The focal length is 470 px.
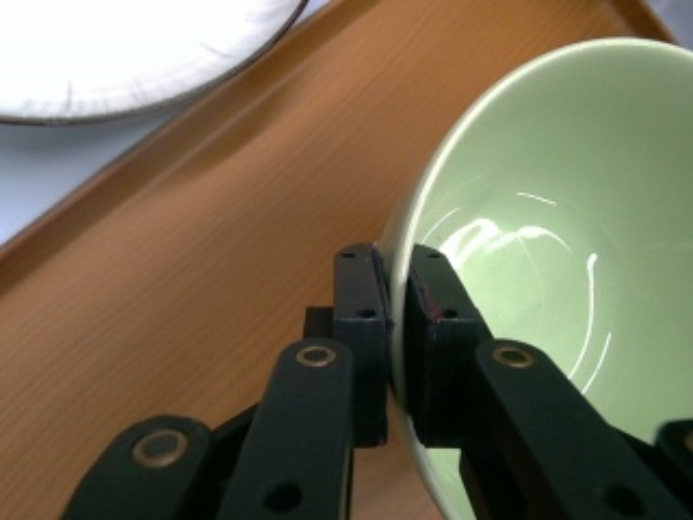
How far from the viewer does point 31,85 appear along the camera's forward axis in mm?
143

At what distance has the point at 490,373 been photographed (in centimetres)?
6.7

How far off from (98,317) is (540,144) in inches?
5.72

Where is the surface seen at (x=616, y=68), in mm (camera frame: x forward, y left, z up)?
(106, -61, 43)

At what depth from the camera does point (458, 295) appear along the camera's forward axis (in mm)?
83

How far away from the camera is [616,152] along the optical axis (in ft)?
0.467

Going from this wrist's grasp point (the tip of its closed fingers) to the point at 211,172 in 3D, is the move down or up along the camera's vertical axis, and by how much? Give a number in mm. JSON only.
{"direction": "up", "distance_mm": 38}

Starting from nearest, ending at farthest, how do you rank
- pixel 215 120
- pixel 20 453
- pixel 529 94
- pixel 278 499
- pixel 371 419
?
pixel 278 499 → pixel 371 419 → pixel 529 94 → pixel 20 453 → pixel 215 120

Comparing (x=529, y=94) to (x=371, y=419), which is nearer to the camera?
(x=371, y=419)

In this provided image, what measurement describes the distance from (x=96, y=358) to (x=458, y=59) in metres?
0.185

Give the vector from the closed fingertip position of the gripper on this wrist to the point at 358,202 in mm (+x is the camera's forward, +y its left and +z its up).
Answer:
(67, 4, 30)

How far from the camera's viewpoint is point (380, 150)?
18.8 cm

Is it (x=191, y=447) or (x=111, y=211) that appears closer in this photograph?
(x=191, y=447)

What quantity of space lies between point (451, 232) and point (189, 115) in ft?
0.318

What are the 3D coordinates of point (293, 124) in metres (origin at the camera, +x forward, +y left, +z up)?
(0.178, 0.020, 0.051)

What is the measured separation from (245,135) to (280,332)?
0.072 m

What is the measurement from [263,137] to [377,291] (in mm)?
107

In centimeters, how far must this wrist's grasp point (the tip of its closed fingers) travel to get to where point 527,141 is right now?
6.6

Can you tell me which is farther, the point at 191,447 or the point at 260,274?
the point at 260,274

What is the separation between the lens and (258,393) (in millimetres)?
157

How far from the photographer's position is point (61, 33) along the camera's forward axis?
0.152m

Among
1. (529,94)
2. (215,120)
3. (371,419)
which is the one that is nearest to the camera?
(371,419)

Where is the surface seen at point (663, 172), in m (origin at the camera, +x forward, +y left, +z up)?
(0.140, -0.095, 0.026)

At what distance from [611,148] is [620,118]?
16mm

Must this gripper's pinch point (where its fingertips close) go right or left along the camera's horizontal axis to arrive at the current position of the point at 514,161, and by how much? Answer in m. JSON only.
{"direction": "right", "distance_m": 0.044}

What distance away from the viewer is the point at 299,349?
0.237ft

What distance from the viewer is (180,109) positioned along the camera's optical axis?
165 millimetres
